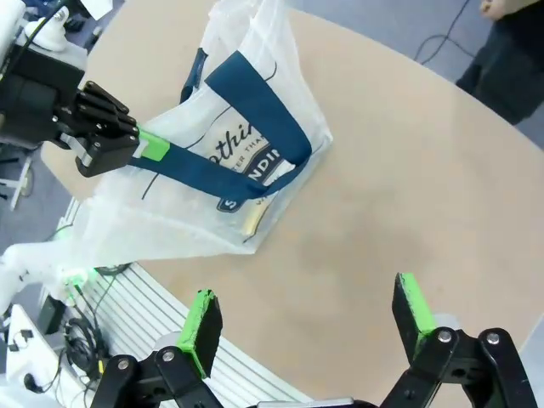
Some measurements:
[INFO] point (112, 190) depth estimate (millimetres): 298
[INFO] distance camera to point (376, 150) (millimetres): 490
[INFO] depth at point (483, 24) (millimetres): 1214
